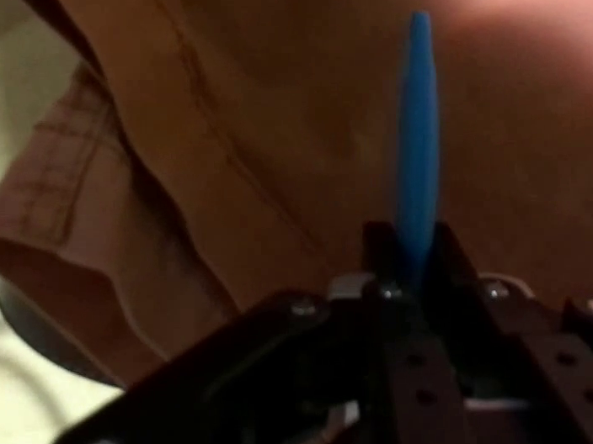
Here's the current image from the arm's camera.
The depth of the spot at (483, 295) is 12.8 cm.
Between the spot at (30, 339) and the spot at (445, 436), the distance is 20.9 cm.
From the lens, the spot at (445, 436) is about 8.0 cm away.
